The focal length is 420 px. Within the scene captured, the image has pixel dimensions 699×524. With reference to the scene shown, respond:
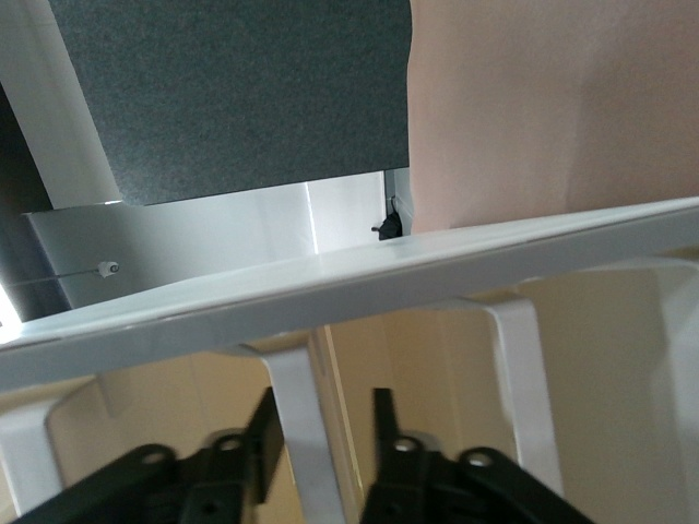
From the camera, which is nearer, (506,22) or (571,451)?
(571,451)

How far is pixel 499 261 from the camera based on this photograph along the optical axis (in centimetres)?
11.3

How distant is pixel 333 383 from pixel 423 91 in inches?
16.41

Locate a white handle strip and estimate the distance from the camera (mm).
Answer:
(294, 404), 117 mm

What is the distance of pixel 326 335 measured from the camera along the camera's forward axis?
12.5 cm

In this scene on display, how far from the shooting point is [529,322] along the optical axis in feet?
0.404

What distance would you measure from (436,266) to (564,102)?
18.0cm

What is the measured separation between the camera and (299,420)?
117 millimetres

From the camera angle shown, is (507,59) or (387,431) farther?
(507,59)

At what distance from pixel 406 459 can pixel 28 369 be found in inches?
3.96

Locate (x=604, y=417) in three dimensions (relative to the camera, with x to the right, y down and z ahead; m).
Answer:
(0.122, 0.073, 0.204)

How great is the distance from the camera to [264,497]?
133mm

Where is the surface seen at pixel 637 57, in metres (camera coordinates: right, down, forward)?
(0.122, -0.090, 0.181)

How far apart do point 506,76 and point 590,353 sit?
0.195 metres

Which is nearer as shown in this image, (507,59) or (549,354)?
(549,354)

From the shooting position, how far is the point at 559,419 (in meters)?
0.233

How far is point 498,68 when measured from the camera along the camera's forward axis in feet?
0.976

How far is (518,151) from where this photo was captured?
29.1 cm
